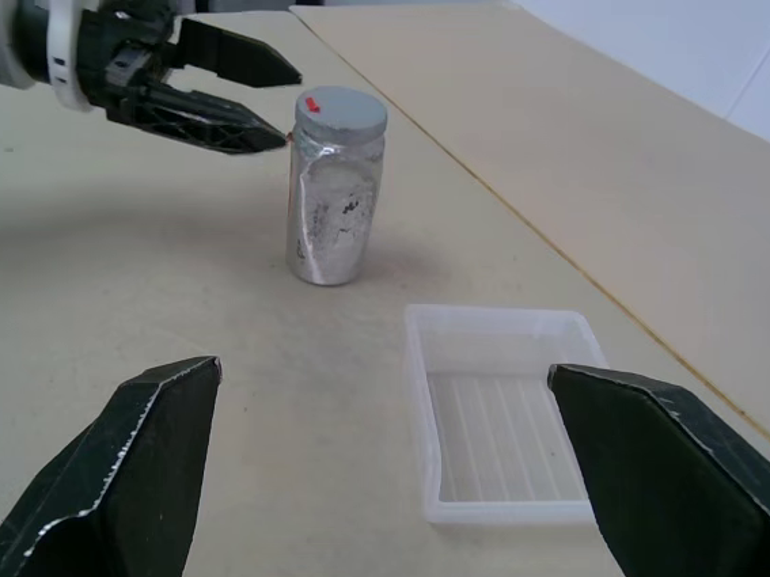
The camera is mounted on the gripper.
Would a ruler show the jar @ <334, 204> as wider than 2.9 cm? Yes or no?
Yes.

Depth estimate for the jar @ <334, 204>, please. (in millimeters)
303

